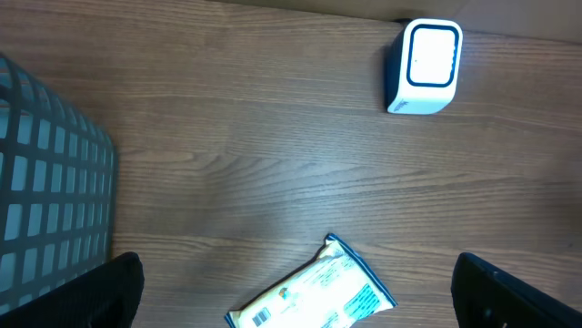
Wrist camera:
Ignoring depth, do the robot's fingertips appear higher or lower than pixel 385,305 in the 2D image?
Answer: Higher
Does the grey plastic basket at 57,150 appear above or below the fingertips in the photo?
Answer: Above
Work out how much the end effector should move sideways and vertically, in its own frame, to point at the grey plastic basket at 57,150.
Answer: 216 mm left, 34 mm down
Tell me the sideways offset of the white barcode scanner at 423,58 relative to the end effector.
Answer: 185 mm right
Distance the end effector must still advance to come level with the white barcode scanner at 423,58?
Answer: About 371 mm
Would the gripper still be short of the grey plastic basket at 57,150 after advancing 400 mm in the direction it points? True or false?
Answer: False
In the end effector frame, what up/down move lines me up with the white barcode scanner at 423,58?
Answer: 24 mm up
